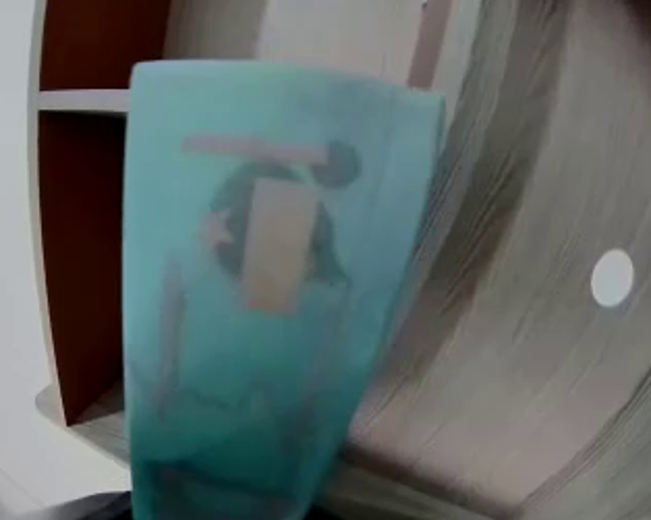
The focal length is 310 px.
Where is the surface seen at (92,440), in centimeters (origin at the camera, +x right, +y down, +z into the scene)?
(-21.9, 17.3, 21.2)

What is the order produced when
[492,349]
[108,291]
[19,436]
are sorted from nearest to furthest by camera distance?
[108,291] → [492,349] → [19,436]

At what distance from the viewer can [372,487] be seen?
311 millimetres

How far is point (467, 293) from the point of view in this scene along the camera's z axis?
277 millimetres

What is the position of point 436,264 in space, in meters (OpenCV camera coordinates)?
(0.091, 0.002, 0.273)

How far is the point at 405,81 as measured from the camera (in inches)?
9.54

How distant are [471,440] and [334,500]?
0.16 metres

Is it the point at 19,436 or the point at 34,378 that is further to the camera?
the point at 19,436

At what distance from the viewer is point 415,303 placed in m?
0.28

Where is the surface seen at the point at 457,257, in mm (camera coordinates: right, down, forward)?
(107, -4, 270)

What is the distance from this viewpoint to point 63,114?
15.4cm

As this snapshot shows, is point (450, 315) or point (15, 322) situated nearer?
point (450, 315)

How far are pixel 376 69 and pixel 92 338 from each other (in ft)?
1.10

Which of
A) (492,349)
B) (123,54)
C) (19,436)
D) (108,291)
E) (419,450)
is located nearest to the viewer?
(123,54)

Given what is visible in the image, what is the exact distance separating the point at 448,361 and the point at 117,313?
33.3cm

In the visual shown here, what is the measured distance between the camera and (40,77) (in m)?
0.13

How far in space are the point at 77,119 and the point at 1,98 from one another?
0.27 m

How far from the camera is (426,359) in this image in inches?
11.62

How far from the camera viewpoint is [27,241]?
12.08 inches

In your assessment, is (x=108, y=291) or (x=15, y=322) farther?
(x=15, y=322)

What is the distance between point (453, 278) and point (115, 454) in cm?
34.8

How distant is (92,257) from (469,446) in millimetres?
422

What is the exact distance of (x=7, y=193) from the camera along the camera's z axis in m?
0.29
